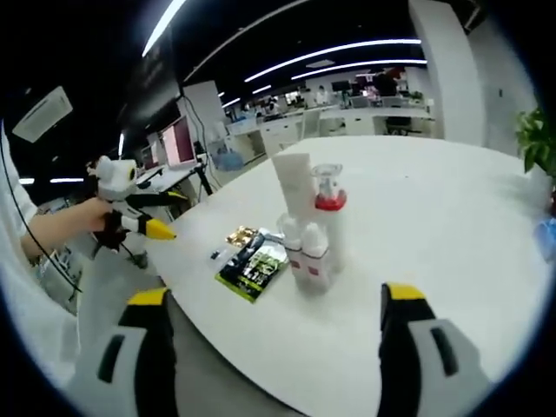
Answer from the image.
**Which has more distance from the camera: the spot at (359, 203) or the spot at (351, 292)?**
spot at (359, 203)

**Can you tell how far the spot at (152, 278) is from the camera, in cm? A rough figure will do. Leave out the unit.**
36

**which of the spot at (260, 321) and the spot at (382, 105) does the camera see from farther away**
spot at (382, 105)

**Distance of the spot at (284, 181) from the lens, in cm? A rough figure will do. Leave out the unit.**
25

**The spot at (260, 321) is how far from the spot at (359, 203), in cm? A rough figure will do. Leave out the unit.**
34

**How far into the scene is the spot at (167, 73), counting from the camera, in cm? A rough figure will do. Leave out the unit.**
44

